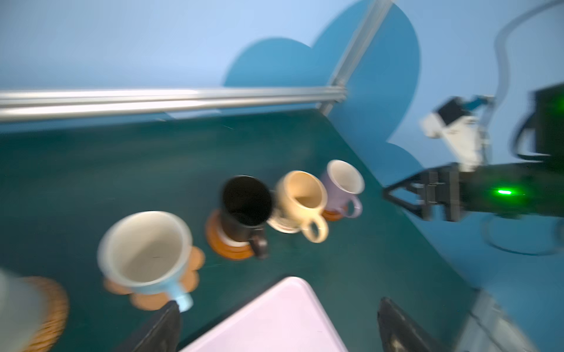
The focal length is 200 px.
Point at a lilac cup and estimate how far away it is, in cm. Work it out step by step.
Position in the image: (345, 174)
Endpoints: (339, 212), (344, 162)
Span in pixels = √((344 - 339)² + (212 - 162)²) = 50 px
Physical span ≈ 10.9 cm
Distance from the camera = focal length × physical span / span in pixels = 200 × 10.9 / 50 = 43.6 cm
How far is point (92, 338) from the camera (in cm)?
24.3
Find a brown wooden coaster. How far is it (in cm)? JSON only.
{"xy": [236, 253], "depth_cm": 35.1}
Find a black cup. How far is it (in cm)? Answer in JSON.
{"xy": [247, 201], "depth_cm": 36.5}
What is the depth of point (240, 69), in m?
0.469
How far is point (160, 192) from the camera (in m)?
0.366
